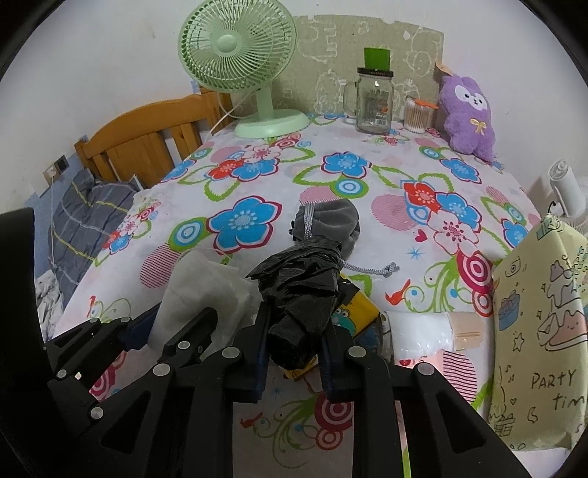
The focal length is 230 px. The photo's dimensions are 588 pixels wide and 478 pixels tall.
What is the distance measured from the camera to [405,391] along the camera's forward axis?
2.42 inches

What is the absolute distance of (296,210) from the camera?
25.5 cm

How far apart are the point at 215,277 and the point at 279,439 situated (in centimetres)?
11.9

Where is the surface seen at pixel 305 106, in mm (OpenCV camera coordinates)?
(36, -387, 514)

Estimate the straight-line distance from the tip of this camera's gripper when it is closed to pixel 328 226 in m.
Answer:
0.081

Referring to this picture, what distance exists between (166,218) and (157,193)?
94mm

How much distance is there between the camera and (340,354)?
0.079 metres

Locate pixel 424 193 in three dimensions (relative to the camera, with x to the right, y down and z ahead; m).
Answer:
(0.177, -0.079, 0.260)

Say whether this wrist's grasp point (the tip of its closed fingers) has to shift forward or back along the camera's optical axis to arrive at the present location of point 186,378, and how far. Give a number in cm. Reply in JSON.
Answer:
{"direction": "back", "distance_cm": 6.4}

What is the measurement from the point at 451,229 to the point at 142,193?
741 mm

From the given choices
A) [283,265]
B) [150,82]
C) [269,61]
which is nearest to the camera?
[283,265]

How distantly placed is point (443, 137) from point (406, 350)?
0.523 metres

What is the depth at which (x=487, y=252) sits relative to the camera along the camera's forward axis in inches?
7.31

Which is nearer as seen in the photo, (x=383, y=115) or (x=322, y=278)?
(x=322, y=278)

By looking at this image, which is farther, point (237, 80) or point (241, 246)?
point (237, 80)

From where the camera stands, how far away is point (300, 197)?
269mm

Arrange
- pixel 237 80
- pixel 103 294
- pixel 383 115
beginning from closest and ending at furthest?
1. pixel 103 294
2. pixel 237 80
3. pixel 383 115

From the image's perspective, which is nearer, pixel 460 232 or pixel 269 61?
pixel 460 232

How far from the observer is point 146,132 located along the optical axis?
1.982 ft

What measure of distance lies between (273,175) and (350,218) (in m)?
0.171

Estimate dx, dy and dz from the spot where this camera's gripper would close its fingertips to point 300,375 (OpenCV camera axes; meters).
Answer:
(0.004, 0.048, 0.009)

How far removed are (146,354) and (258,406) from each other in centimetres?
11.0

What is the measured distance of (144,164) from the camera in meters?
0.719

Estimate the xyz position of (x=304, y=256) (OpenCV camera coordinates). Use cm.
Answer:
(0.6, 0.2, 11.7)

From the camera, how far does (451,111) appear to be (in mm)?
331

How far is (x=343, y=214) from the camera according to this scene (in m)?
0.186

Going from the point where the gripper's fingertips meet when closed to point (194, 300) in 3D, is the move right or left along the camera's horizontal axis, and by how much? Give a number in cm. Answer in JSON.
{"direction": "left", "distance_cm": 6.3}
